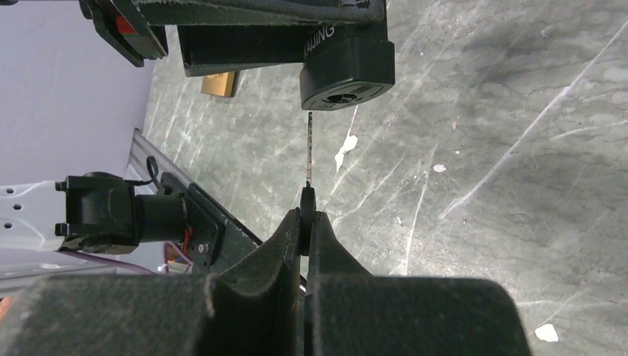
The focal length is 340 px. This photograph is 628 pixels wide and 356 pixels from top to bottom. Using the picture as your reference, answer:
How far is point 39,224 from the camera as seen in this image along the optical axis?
0.326 m

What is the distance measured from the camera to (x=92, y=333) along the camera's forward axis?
30 millimetres

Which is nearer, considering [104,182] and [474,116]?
[474,116]

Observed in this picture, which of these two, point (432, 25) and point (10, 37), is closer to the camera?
point (432, 25)

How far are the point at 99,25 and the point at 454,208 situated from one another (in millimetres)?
199

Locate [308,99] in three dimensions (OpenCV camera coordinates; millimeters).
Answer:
(-2, -35, 150)

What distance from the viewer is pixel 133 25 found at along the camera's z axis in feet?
0.327

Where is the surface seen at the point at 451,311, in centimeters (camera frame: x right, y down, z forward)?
(1.3, 1.2, 3.1)

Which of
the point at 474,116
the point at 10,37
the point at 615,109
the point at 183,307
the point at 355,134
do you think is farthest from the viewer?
the point at 10,37

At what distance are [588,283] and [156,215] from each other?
0.424 m

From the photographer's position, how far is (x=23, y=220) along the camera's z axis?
1.046 feet

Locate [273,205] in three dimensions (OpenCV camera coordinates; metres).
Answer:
(-0.041, 0.027, 0.340)

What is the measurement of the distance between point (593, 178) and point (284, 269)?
0.543 feet

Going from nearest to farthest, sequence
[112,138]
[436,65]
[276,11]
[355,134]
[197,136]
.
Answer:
[276,11], [436,65], [355,134], [197,136], [112,138]

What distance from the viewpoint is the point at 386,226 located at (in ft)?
0.798

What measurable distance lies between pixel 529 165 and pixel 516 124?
0.024 m

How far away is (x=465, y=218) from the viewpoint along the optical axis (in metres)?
0.203

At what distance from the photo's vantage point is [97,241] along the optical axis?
36.6 centimetres

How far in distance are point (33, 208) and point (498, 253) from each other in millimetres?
403

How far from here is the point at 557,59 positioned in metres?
0.173

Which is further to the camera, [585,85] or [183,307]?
[585,85]

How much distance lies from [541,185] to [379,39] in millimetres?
123

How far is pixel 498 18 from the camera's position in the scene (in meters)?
0.196
